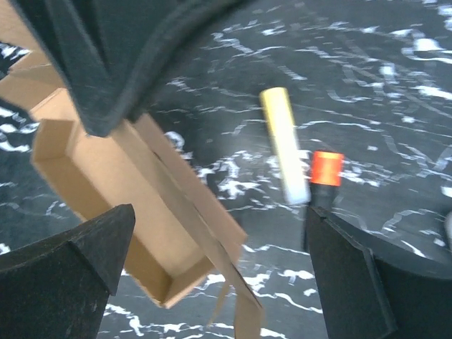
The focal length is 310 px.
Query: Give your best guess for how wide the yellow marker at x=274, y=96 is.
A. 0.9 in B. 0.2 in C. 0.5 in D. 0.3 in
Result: A
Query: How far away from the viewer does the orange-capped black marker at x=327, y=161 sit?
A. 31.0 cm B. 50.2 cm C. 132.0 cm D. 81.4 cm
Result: A
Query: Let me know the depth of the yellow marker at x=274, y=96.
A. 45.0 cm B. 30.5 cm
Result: B
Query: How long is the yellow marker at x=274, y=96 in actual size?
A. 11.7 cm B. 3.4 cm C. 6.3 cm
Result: A
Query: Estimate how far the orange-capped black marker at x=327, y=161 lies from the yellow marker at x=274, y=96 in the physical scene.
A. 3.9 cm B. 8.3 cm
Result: B
